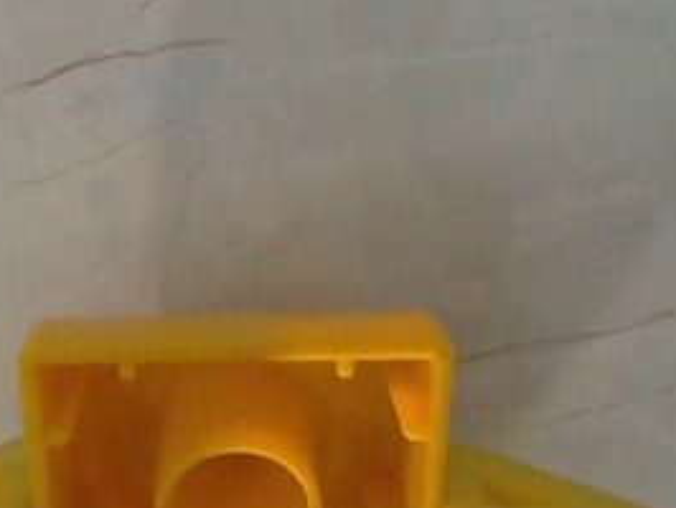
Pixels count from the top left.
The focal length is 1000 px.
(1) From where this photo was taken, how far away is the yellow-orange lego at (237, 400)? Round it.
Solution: Maybe 3 inches.
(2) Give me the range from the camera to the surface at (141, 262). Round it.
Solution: Somewhere near 4 inches.
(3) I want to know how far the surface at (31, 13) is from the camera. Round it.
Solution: Its depth is about 3 inches.
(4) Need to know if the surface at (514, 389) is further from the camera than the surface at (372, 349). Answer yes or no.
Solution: Yes.
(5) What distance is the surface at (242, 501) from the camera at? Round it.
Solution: 3 inches or so.
